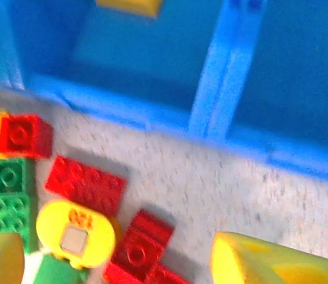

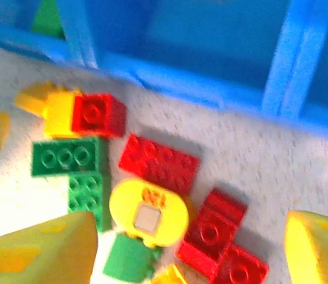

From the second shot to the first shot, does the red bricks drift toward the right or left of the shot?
Left.
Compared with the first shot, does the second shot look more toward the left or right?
Left.
